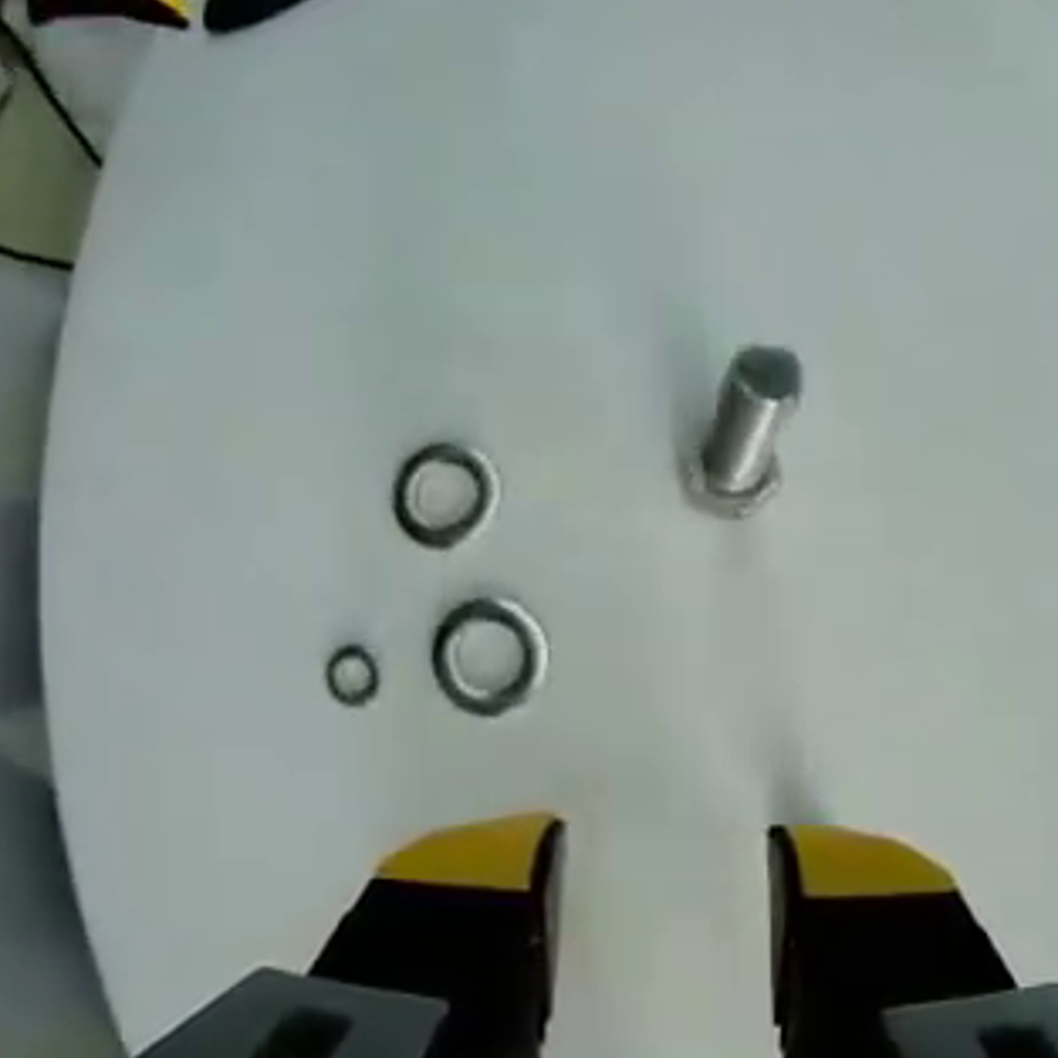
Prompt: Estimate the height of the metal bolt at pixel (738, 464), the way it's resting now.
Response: 6.5 centimetres.

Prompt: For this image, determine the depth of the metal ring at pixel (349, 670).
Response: 20.6 centimetres.

